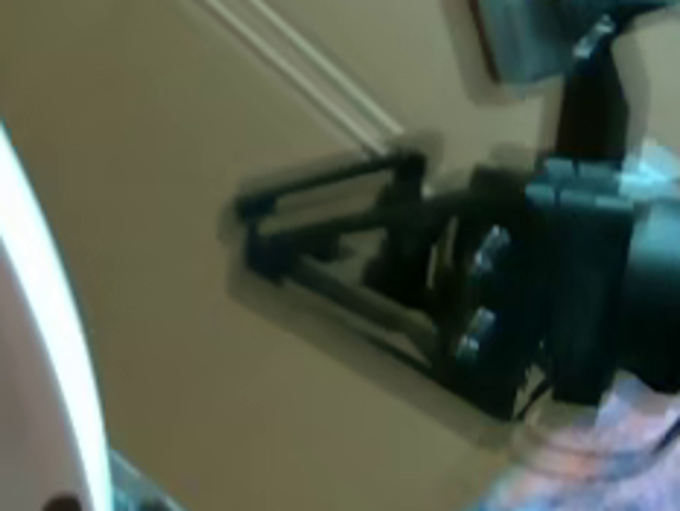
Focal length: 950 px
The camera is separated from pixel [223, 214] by 90.7 centimeters.
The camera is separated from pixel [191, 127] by 89.4 centimeters.
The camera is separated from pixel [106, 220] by 91.3 centimeters.
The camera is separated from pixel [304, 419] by 94.0 centimeters.
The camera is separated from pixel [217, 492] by 95.8 centimeters.
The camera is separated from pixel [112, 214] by 91.2 centimeters.
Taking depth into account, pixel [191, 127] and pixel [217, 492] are 36.4 centimeters apart.
